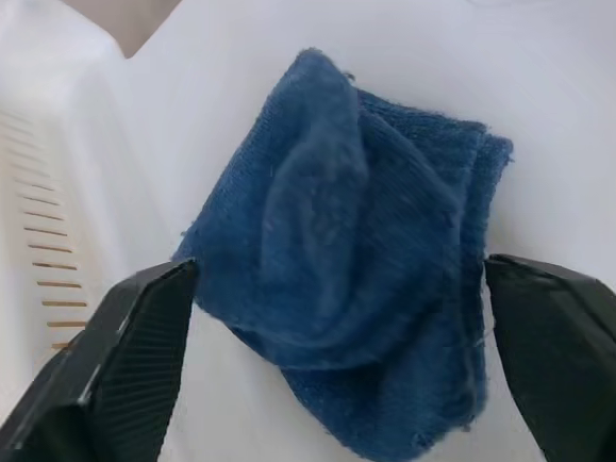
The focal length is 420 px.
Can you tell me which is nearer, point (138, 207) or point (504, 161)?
point (504, 161)

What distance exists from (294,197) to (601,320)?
65 mm

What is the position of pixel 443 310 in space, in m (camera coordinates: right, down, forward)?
(0.029, 0.017, 0.091)

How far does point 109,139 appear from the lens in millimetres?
213

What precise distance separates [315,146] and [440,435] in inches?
2.80

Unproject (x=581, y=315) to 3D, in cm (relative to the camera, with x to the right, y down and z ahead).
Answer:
(4.3, 1.3, 6.7)

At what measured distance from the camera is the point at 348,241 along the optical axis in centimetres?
9.7

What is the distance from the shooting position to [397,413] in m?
0.093

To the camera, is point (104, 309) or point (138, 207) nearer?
point (104, 309)

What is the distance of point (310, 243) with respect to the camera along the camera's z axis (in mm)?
99

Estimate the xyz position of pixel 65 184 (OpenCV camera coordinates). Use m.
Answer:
(-0.118, -0.023, 0.200)

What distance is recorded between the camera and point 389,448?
9.3 cm

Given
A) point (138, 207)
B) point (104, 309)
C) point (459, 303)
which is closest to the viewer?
point (104, 309)

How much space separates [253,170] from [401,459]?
0.079 metres

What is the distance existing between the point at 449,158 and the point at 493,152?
0.043ft

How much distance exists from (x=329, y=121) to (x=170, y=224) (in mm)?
114

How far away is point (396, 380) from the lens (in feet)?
0.308

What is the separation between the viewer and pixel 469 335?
91mm

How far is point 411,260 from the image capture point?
0.304 feet

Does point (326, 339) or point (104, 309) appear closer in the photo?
point (104, 309)

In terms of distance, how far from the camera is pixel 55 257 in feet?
0.564

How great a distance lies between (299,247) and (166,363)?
3.9 centimetres

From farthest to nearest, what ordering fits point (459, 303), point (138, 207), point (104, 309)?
point (138, 207)
point (459, 303)
point (104, 309)
